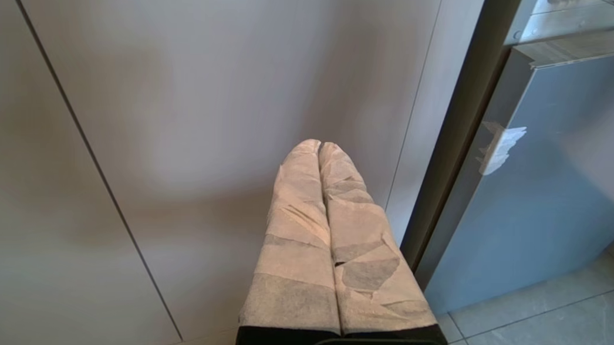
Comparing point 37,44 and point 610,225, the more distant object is point 610,225.
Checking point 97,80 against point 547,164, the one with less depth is point 97,80.
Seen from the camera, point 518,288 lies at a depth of 110.8 centimetres.
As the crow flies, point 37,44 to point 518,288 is 122.0 centimetres.
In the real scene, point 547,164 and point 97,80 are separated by 69.9 centimetres, point to point.
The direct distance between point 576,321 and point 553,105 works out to 82.9 centimetres.
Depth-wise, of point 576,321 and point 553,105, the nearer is point 553,105.
